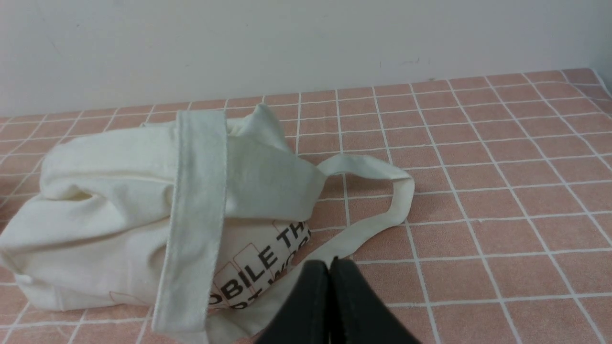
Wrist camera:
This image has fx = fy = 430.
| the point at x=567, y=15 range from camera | 49.4 cm |
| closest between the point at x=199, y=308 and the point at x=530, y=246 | the point at x=199, y=308 |
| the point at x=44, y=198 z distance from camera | 26.1 cm |
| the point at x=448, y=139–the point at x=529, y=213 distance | 11.8 cm |
